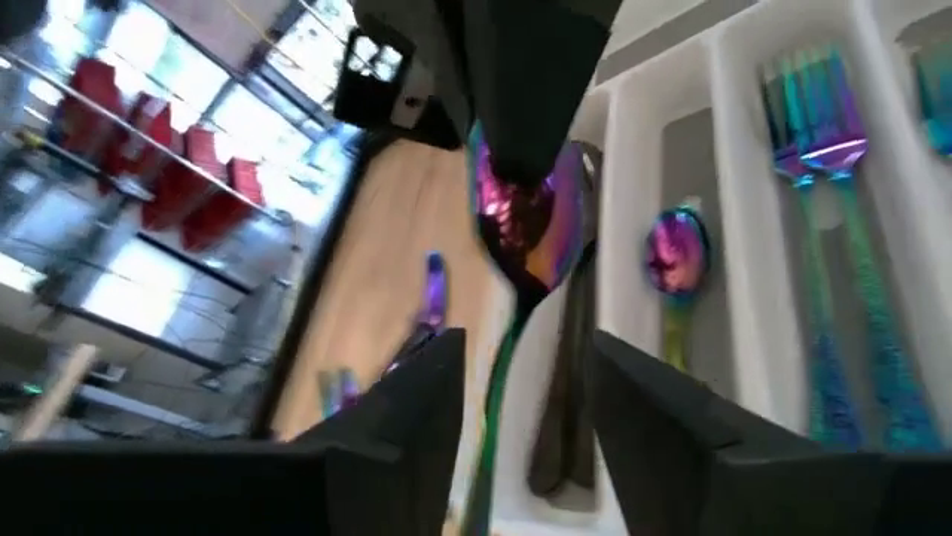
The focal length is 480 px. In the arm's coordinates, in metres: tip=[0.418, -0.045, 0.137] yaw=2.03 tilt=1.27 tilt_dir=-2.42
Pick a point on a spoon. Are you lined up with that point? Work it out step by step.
Spoon: pixel (524, 224)
Going straight down, the gripper lands at: (731, 519)
Error right in the image ≈ 0.018 m (as if seen from straight overhead; perspective puts the point's pixel left of the landing spot)
Error up in the image ≈ 0.010 m
Image right, in the arm's axes = (cos(yaw), sin(yaw)) = (cos(2.03), sin(2.03)) = (-0.443, 0.896)
Image up, in the arm's axes = (-sin(yaw), cos(yaw)) = (-0.896, -0.443)
Move = error right × image right + error up × image up = 0.018 × (-0.443, 0.896) + 0.010 × (-0.896, -0.443) = (-0.017, 0.012) m
Goal = tip + move = (0.418, -0.045) + (-0.017, 0.012) = (0.401, -0.033) m
Distance to move = √((-0.017)² + 0.012²) = 0.021 m
Lined up (within 0.02 m)? 0.021 ≥ 0.02, so no
